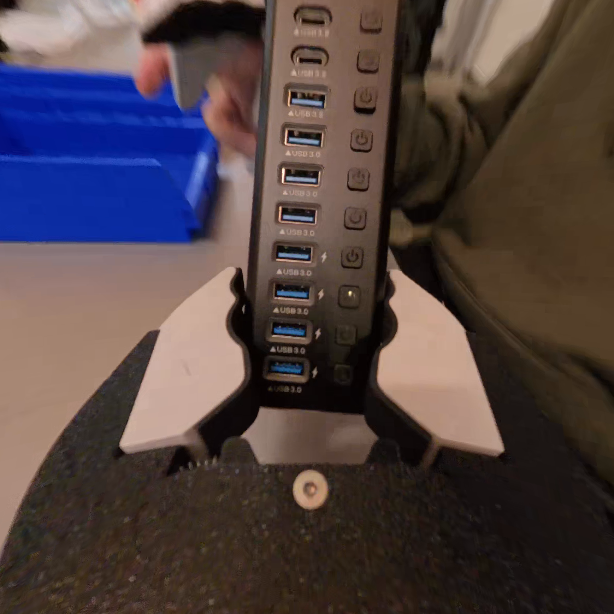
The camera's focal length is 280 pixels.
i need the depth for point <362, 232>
3.9 inches
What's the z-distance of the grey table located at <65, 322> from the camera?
10.4 inches
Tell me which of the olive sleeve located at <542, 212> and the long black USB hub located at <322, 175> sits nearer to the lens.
the long black USB hub
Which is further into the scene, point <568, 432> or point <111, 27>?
point <111, 27>
